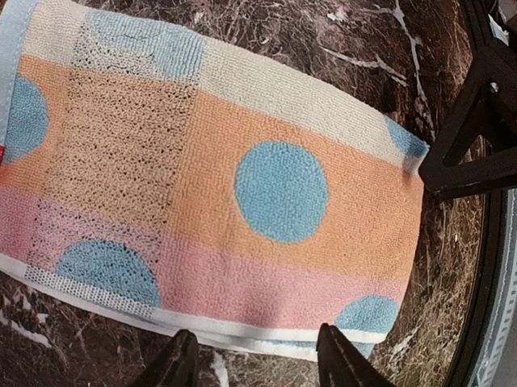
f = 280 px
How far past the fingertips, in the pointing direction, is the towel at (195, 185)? About 38 mm, forward only.
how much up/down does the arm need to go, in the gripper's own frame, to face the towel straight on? Approximately 46 mm up.
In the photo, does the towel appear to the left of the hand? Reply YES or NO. YES.
